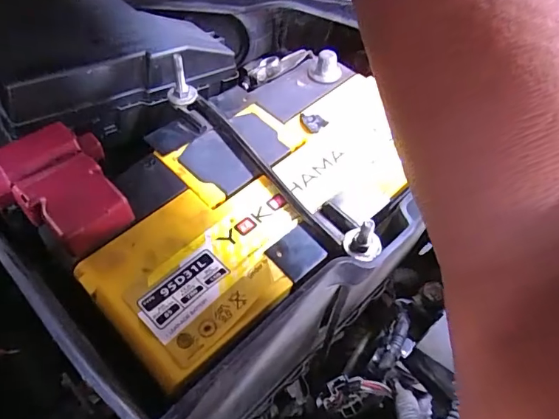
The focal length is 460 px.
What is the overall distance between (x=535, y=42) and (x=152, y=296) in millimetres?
243

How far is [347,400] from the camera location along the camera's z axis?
13.67 inches

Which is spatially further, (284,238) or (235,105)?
(235,105)

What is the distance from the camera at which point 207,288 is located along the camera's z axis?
11.44 inches

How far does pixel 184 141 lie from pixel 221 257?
0.379 ft

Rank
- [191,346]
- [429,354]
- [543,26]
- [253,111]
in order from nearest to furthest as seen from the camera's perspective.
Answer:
1. [543,26]
2. [191,346]
3. [429,354]
4. [253,111]

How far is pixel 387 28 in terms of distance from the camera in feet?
0.487

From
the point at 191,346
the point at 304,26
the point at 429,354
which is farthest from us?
the point at 304,26

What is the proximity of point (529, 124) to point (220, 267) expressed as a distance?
0.717 ft

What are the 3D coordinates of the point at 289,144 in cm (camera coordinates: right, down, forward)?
(0.7, -5.3, 37.3)

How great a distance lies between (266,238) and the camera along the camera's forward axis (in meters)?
0.316

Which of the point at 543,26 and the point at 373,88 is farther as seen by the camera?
the point at 373,88

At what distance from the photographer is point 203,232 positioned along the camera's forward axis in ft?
1.038

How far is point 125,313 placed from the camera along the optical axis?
11.02 inches

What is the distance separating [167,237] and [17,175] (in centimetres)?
10.8

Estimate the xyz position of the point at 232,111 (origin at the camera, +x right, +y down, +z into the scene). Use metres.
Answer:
(-0.040, -0.085, 0.392)

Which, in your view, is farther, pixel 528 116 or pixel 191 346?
pixel 191 346

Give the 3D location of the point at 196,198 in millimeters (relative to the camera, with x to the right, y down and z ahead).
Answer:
(-62, -8, 336)

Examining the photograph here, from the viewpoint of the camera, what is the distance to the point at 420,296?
19.95 inches

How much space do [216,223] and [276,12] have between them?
13.48 inches

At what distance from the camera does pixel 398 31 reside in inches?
5.64

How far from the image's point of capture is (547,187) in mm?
119

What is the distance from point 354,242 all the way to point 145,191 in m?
0.156
